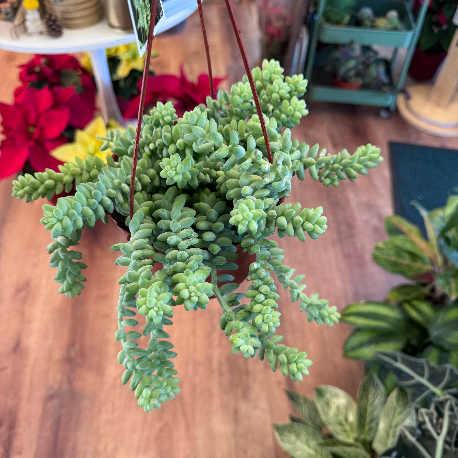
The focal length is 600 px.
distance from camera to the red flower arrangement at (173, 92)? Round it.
153 cm

